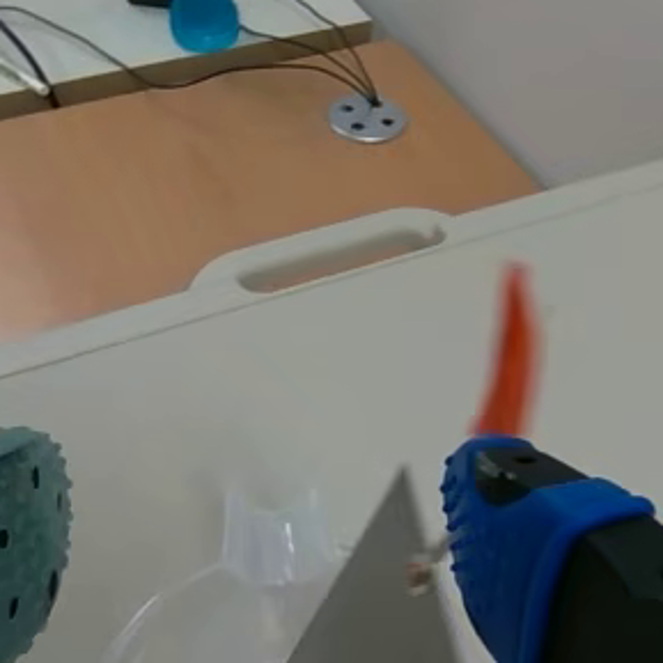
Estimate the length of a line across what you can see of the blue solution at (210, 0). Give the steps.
Actual span ≈ 5.8 cm
Edges: (173, 0), (232, 0)
Span in the image = 232 - 173 = 59 px
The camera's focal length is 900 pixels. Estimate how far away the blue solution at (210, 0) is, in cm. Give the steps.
Distance = focal length × actual span / span in the image = 900 × 5.8 / 59 = 88.5 cm
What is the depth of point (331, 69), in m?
0.90
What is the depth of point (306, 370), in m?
0.39
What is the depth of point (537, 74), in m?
0.78
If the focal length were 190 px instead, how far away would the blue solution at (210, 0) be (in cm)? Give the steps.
Distance = focal length × actual span / span in the image = 190 × 5.8 / 59 = 18.7 cm
